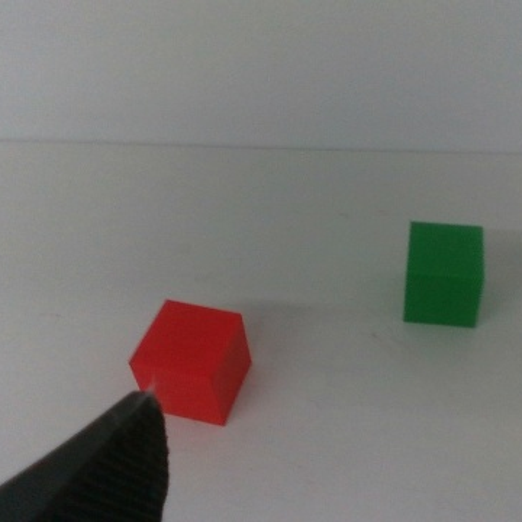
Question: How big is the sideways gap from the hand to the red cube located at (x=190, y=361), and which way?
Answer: Roughly 9.1 cm to the left for the red cube located at (x=190, y=361).

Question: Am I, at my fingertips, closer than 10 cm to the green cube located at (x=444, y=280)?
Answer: No.

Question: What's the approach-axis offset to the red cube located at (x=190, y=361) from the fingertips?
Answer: 24.0 cm forward.

